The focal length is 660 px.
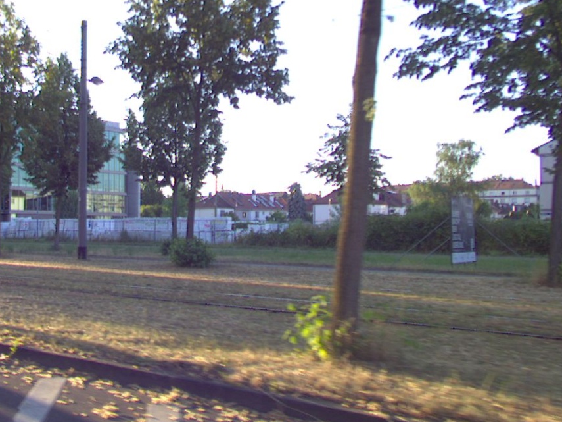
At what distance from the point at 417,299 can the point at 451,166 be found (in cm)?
6894

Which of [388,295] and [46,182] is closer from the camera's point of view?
[388,295]

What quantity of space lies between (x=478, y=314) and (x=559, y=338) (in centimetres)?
217

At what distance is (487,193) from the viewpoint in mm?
79704

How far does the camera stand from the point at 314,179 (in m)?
31.5

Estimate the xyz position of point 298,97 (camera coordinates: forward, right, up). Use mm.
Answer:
(22446, 508, 3673)

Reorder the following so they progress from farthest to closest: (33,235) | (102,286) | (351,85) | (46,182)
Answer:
(33,235)
(46,182)
(102,286)
(351,85)

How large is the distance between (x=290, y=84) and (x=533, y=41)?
7600 millimetres

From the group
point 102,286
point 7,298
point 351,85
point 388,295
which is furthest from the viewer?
point 102,286

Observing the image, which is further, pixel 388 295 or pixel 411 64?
pixel 411 64

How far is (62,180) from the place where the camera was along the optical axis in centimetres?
4041

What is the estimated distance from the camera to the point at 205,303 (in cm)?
1112

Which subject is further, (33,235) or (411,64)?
(33,235)

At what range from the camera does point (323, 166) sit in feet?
104

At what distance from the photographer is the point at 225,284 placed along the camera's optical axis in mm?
15301

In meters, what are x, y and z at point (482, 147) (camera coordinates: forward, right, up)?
(80.67, 21.81, 6.94)

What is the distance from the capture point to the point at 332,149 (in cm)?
3137

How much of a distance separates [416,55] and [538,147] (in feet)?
206

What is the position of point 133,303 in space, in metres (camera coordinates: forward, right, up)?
(10.90, -2.49, -1.54)

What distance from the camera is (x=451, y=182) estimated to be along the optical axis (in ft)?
260

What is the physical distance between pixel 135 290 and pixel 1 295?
2808 mm

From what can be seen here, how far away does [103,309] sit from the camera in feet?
33.0

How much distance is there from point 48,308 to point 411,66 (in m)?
10.2
